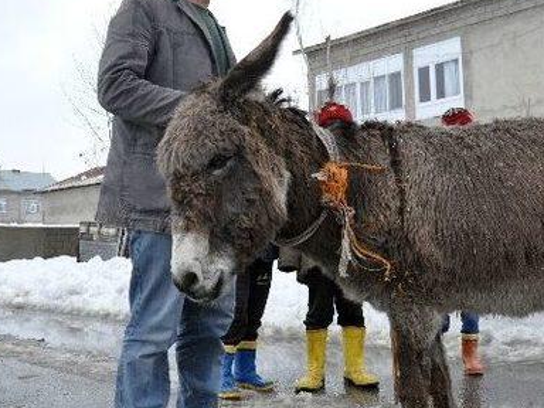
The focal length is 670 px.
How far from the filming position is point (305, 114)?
3.29 meters

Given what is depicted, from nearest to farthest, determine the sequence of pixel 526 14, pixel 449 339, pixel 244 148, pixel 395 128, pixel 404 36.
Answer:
pixel 244 148 → pixel 395 128 → pixel 449 339 → pixel 526 14 → pixel 404 36

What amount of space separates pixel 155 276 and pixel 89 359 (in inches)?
152

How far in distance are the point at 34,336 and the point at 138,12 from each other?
624 cm

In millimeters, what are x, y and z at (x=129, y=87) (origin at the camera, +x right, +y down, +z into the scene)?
(-695, -574, 3337)

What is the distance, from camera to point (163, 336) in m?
3.40

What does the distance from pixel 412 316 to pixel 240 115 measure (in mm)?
1200

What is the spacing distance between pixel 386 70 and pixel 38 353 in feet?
59.7

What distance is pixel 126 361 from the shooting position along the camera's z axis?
3372 mm

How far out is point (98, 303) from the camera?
36.0 ft

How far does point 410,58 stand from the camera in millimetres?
22360

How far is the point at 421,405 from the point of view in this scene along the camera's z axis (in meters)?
3.07

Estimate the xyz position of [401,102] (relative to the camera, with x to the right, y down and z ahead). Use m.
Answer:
(4.44, -3.47, 22.69)

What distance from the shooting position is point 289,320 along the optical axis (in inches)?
323

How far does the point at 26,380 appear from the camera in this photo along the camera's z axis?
592 cm

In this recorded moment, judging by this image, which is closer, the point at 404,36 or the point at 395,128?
the point at 395,128

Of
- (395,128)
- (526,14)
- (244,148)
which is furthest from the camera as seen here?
(526,14)

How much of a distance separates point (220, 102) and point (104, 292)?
950 centimetres

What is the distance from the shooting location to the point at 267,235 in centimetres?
297

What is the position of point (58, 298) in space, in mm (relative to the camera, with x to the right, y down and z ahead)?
(-3770, 1669, 12261)

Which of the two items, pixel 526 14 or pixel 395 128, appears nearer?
pixel 395 128

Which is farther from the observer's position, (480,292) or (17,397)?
(17,397)

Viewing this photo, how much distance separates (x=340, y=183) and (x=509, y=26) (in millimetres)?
18413
